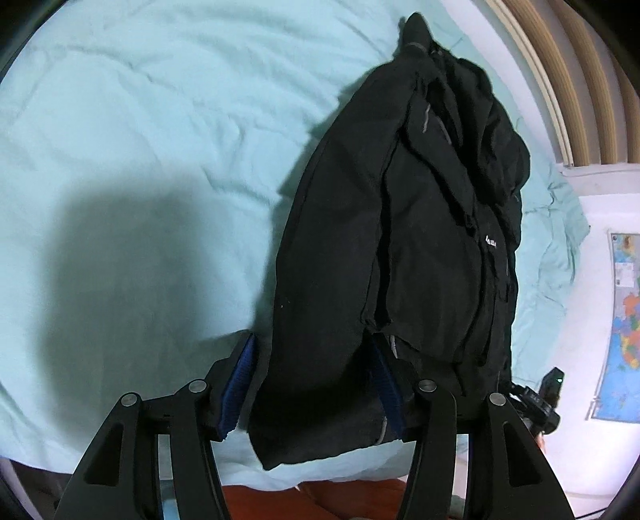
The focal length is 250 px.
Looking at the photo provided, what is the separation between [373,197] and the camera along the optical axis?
127mm

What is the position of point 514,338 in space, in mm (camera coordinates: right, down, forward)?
(531, 183, 485)

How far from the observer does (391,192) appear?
0.147 meters

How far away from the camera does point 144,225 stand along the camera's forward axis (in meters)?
0.092

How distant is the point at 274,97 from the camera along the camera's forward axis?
0.129 metres

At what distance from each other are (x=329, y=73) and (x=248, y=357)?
0.679ft

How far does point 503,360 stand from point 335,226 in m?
0.453

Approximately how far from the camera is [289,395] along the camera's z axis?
98 mm

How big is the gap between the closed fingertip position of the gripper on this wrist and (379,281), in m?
0.049

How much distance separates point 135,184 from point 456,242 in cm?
25.2

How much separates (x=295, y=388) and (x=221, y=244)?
7.6 cm

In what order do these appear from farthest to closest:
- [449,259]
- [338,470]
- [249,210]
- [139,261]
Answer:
[449,259] > [338,470] > [249,210] > [139,261]

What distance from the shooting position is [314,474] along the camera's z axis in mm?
140

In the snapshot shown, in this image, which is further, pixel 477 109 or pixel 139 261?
pixel 477 109

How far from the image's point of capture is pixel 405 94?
0.158 metres

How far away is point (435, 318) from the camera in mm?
182

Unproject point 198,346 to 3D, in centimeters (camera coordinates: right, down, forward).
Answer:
(-5.7, 3.7, 10.5)

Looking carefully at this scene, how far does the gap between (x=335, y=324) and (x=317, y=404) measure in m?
0.038

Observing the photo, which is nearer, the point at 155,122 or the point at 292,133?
the point at 155,122

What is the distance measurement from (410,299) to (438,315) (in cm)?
4.3

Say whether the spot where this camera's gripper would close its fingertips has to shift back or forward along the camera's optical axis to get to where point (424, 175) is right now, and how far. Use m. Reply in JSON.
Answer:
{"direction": "forward", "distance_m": 0.043}

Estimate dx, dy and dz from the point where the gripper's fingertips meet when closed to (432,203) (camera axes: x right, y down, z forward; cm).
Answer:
(9.3, -8.9, 4.7)

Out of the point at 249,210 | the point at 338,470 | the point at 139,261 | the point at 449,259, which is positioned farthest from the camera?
the point at 449,259

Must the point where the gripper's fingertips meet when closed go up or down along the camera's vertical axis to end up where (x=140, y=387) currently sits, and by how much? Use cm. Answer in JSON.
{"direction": "down", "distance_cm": 2.2}

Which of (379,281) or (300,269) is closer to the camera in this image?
(300,269)

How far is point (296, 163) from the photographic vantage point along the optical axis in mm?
136

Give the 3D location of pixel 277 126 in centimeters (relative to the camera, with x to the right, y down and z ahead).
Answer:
(-2.4, -8.8, 13.1)
